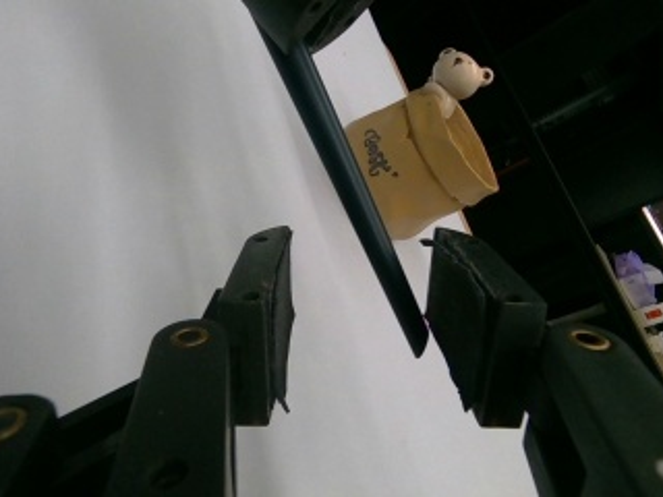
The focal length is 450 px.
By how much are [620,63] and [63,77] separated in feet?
7.000

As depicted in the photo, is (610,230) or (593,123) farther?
(593,123)

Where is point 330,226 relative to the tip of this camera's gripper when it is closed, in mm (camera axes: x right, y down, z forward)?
(-7, -19, 146)

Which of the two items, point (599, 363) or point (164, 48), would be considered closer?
point (599, 363)

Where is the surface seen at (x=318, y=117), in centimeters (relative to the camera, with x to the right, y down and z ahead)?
(-0.3, -2.7, 9.3)

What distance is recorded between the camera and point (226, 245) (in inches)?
7.29

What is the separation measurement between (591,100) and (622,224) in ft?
2.060

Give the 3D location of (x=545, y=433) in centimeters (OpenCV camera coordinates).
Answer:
(3.2, 2.8, 6.8)

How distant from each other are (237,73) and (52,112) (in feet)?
0.403

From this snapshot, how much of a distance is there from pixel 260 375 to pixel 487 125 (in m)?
1.637

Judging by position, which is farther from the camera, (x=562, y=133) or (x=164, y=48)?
(x=562, y=133)

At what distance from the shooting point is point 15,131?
13.4cm

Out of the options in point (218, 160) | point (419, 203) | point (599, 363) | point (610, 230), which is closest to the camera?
point (599, 363)

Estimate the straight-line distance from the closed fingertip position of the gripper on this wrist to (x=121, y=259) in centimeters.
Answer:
8.1

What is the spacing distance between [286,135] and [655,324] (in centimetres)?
123.3

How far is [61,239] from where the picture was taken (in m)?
0.132

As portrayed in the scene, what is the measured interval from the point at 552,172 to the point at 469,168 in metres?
1.008

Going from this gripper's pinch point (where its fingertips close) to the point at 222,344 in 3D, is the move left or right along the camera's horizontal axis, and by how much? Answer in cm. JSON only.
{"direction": "left", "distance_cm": 2.1}

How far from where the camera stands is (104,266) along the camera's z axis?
0.455 feet

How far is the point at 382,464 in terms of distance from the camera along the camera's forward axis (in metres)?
0.202

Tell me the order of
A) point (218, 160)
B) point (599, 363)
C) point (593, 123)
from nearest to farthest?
point (599, 363), point (218, 160), point (593, 123)

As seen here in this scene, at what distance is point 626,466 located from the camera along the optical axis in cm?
4.6

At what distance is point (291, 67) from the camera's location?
0.091 meters

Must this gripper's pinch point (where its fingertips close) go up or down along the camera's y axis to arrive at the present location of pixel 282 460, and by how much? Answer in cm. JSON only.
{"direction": "down", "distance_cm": 6.9}

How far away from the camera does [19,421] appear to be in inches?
1.96

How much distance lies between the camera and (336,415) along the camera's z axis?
0.193 m

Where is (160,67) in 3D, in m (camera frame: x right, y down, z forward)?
(-0.077, -0.082, 0.201)
